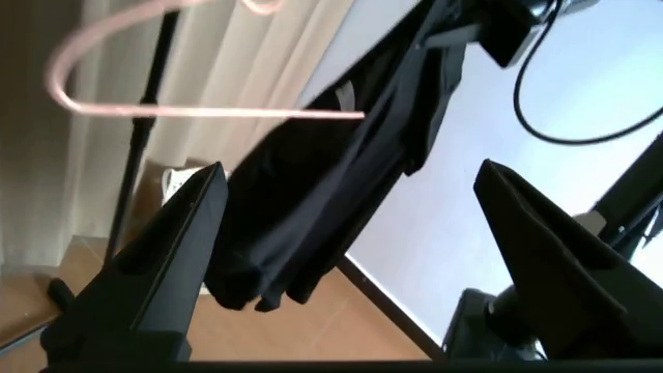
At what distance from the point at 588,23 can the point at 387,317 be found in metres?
1.43

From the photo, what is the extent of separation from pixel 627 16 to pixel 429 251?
3.263 ft

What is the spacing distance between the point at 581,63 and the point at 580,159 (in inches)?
12.11

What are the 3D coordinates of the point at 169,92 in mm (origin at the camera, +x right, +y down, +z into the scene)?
(-443, -264, 935)

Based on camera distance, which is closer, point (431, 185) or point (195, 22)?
point (195, 22)

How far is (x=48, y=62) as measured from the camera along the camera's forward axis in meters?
0.62

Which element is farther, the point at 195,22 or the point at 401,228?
the point at 401,228

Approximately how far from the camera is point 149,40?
2.490 ft

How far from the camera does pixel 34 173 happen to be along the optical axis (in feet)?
2.55

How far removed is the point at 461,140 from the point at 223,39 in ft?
2.88

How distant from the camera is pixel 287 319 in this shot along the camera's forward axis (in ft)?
4.51

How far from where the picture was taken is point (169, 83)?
90.9 centimetres

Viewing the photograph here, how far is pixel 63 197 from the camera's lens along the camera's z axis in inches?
33.68

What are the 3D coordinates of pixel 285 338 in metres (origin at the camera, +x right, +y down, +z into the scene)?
(-0.165, 0.593, 1.307)

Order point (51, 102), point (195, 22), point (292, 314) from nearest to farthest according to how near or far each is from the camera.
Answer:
point (51, 102), point (195, 22), point (292, 314)

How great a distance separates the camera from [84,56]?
2.426 ft

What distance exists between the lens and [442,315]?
147.0 centimetres

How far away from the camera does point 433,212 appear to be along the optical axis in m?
1.35

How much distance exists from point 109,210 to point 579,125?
62.07 inches

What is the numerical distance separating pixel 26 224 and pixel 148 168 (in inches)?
13.81

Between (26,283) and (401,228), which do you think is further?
(401,228)

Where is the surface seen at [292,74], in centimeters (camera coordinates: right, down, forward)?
(-14.1, -45.6, 135.2)

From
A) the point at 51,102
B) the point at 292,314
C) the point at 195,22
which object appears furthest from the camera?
the point at 292,314
